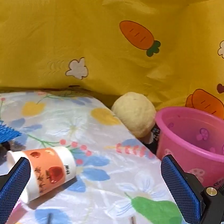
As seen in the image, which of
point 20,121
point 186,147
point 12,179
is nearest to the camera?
point 12,179

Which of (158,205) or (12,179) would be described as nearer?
(12,179)

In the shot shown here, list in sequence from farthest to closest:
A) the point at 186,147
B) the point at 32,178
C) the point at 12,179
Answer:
the point at 186,147
the point at 32,178
the point at 12,179

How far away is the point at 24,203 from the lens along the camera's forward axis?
172 millimetres

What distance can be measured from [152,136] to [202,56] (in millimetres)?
330

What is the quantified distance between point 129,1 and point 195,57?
0.30 m

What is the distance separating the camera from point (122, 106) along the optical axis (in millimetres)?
476

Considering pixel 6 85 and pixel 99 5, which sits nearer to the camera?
pixel 6 85

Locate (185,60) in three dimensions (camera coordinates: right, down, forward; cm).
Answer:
(27.8, -18.9, 54.3)

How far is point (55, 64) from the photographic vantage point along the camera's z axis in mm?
376

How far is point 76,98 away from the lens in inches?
17.60

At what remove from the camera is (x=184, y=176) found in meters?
0.08

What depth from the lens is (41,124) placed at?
1.102 feet

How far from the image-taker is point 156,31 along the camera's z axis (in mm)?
508

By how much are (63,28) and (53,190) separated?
33.0cm

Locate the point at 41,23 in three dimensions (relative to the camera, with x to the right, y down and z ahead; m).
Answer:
(-0.153, -0.200, 0.301)

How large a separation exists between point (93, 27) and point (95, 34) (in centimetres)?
2.5

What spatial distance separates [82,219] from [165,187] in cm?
14.7

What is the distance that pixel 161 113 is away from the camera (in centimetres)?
35.1

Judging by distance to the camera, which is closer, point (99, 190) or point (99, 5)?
point (99, 190)

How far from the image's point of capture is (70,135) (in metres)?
0.32

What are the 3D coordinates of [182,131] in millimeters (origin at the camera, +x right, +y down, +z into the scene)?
(202, 55, 428)

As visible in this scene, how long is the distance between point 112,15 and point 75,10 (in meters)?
0.16
